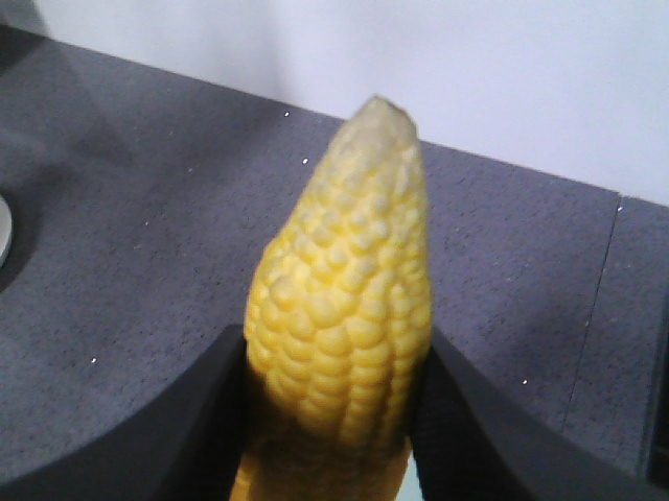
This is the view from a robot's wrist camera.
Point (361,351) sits 95mm from the camera.
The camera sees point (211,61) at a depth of 694mm.
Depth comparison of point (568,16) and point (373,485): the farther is point (568,16).
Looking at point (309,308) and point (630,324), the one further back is point (630,324).
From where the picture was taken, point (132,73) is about 748mm away.
